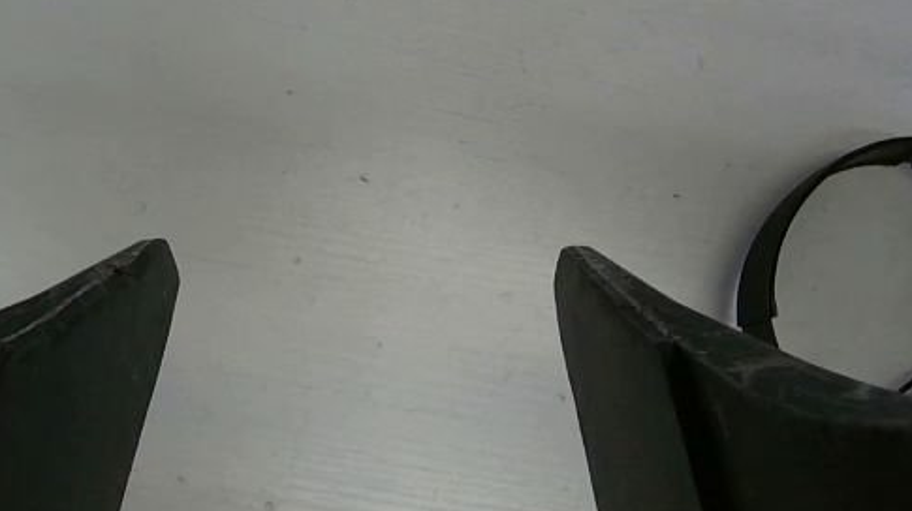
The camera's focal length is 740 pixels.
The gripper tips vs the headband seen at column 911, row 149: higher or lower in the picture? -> Lower
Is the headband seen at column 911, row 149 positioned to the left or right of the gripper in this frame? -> right
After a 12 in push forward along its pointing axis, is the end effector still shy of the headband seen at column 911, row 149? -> Nope
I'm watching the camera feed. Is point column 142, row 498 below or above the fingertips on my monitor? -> Below
